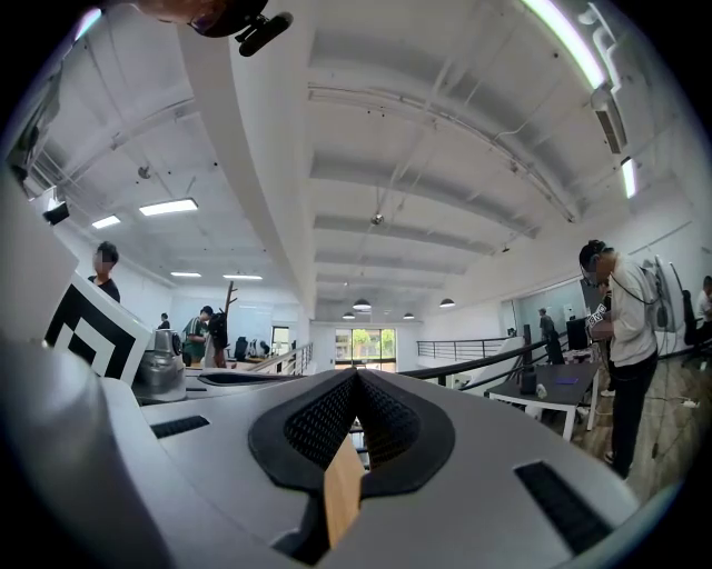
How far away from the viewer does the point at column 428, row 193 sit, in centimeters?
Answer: 248.6 centimeters
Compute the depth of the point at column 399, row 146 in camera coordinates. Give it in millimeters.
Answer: 1785 millimeters
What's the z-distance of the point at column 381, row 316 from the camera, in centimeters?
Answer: 621.3 centimeters
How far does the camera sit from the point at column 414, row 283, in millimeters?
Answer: 5712 millimeters
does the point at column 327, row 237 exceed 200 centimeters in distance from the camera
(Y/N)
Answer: Y
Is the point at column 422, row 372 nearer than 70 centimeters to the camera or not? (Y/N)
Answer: N
